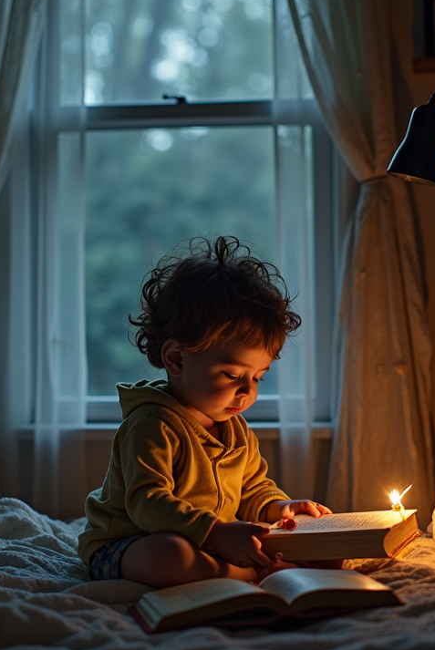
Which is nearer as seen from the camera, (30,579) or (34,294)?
(30,579)

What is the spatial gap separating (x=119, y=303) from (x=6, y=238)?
1.45 feet

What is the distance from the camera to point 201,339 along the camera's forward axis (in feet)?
5.27

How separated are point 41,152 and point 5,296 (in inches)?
19.3

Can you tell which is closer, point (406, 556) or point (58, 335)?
point (406, 556)

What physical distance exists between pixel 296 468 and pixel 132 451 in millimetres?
919

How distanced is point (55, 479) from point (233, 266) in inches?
41.6

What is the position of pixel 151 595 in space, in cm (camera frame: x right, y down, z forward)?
(-11, 46, 129)

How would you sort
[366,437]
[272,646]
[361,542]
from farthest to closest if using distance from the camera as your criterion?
[366,437] > [361,542] > [272,646]

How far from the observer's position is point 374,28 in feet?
7.50

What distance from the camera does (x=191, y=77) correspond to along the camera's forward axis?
2588 mm

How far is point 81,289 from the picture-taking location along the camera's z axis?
8.04ft

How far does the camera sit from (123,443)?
1598 mm

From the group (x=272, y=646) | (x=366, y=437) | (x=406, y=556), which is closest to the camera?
(x=272, y=646)

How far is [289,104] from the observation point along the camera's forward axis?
2.38 meters

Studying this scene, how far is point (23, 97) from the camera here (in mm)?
2454

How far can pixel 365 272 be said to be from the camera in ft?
7.46

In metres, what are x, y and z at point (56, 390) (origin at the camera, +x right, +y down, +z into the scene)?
(-0.51, 0.21, 2.41)

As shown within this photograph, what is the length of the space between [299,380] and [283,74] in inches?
38.3

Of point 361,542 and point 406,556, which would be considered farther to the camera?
point 406,556

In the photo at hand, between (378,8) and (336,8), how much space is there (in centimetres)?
13

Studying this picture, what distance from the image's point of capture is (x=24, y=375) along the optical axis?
2.49 m

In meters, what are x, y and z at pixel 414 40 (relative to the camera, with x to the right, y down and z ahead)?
(0.63, -0.91, 2.39)
